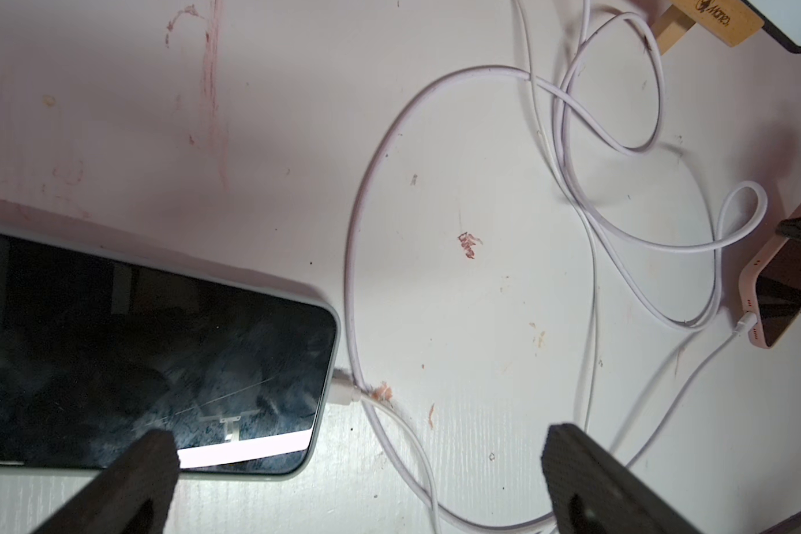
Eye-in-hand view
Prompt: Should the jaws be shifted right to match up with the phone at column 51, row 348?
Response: nope

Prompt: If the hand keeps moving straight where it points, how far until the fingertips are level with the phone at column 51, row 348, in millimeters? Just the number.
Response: 40

